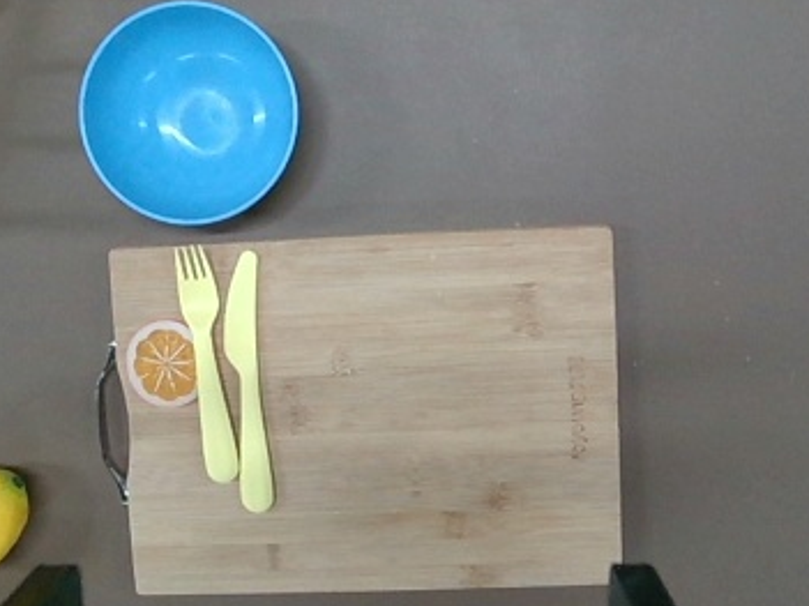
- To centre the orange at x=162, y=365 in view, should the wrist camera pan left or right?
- Left.
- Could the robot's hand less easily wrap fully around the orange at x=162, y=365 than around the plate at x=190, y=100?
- No.
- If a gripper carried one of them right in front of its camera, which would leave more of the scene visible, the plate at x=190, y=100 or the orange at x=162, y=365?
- The orange.
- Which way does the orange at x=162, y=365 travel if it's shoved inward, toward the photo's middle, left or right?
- Right.
